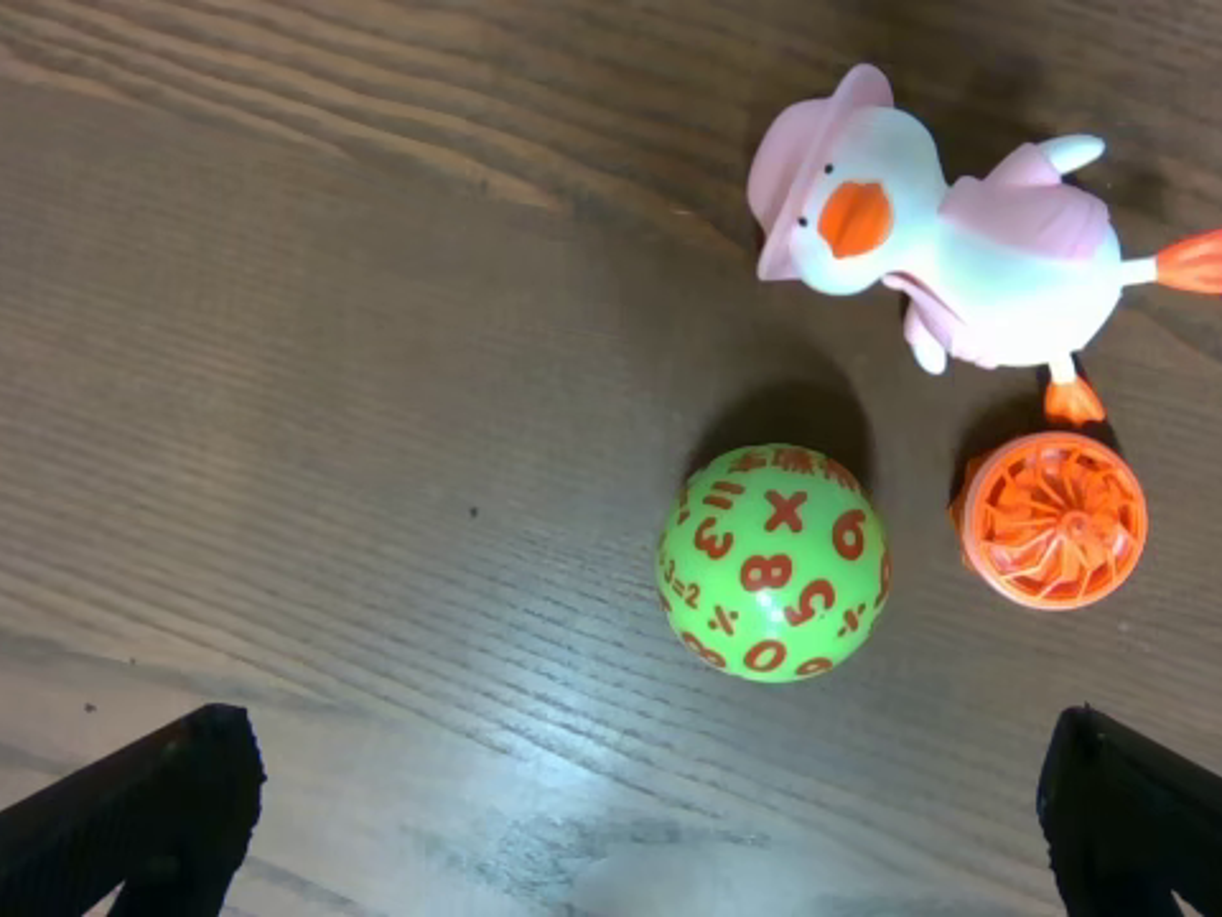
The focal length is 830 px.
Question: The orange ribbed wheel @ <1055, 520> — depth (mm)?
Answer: approx. 236 mm

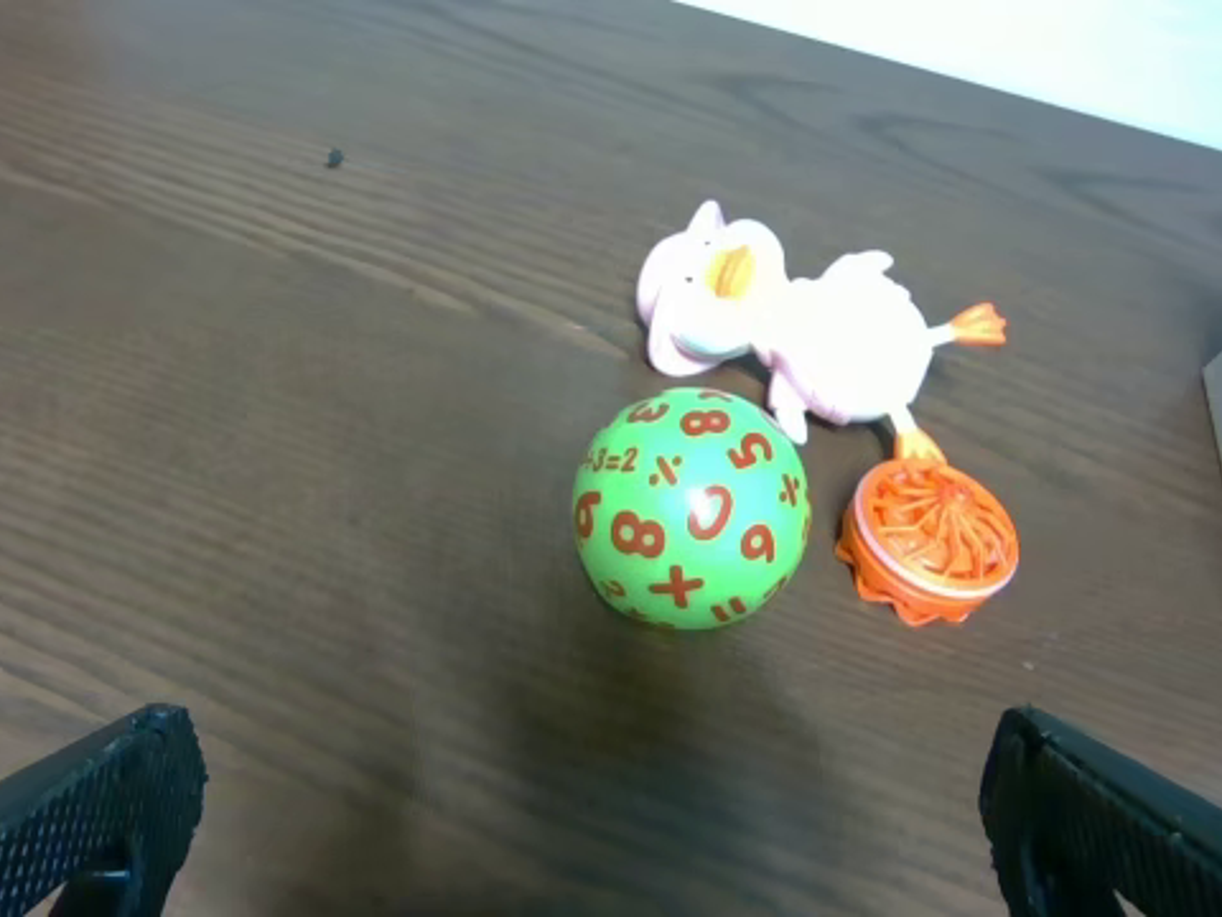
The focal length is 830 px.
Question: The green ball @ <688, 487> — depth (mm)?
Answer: approx. 201 mm

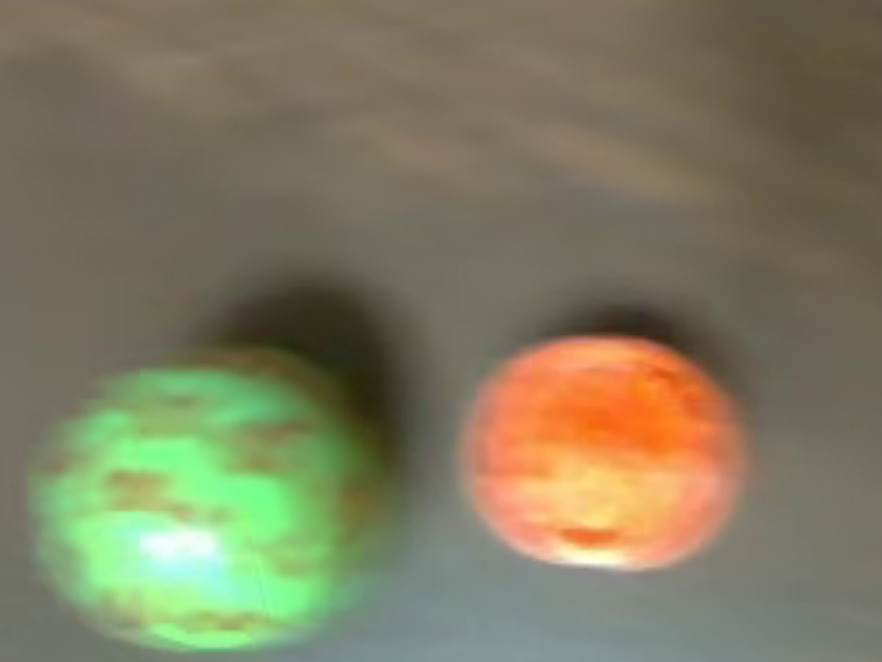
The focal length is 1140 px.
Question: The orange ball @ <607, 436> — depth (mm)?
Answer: approx. 252 mm

